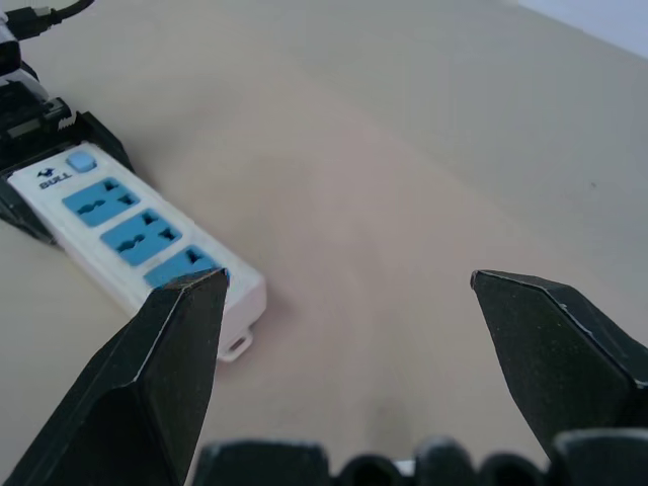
**Question:** which one is more distant the surface at <116, 384> or the surface at <25, 205>
**Answer:** The farther one is the surface at <25, 205>.

**Question:** How far away from the viewer does the surface at <239, 325> sit?
**Answer:** The surface at <239, 325> sits about 21.4 centimeters away.

**Question:** Could you estimate how far the surface at <117, 244> is from the camera?
**Answer:** 21.9 centimeters or so.

**Question:** Does the strip at <131, 238> fall at a range of less than 30 centimeters from the camera? True or false?
**Answer:** True

